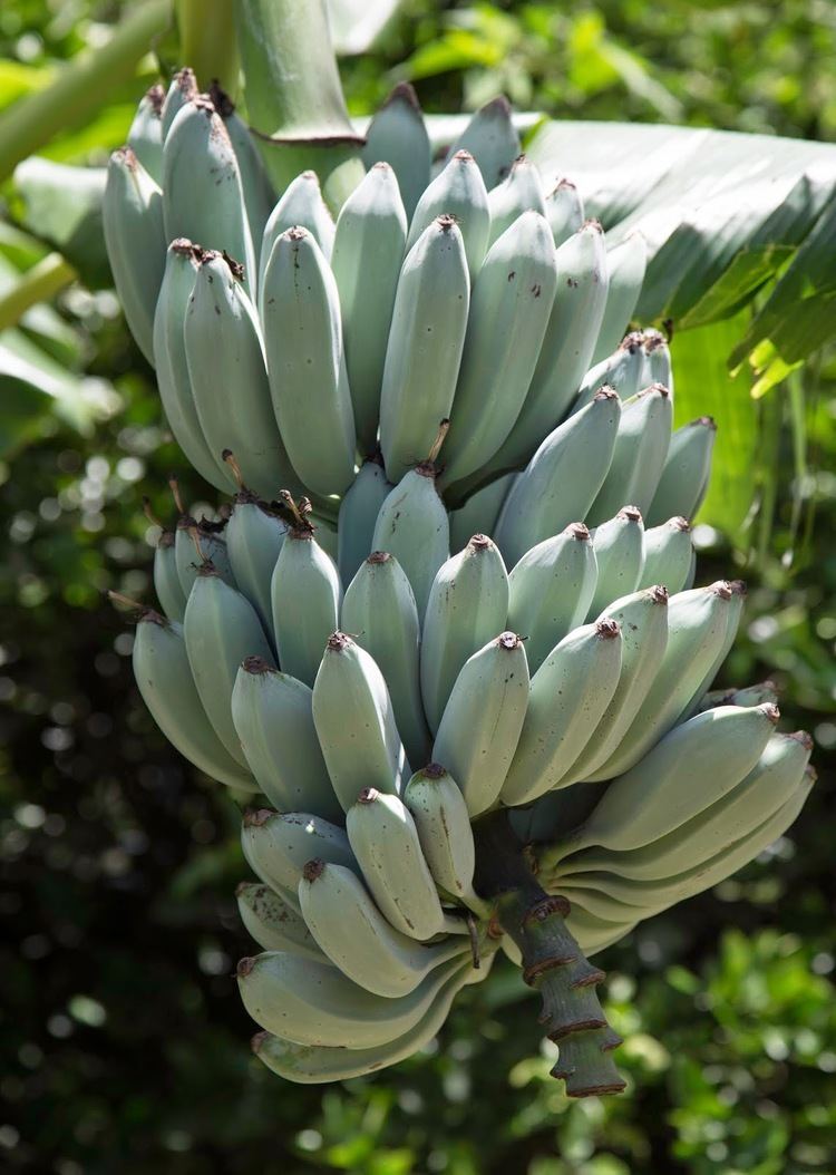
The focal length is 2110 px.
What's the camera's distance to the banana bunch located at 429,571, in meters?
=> The depth is 1.088 meters.
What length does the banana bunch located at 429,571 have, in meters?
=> It comes to about 0.574 meters.
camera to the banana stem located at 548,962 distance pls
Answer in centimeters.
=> About 102.7 centimeters.
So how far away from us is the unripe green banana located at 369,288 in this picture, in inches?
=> The depth is 45.3 inches.
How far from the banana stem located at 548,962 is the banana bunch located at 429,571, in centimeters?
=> Roughly 20.9 centimeters.
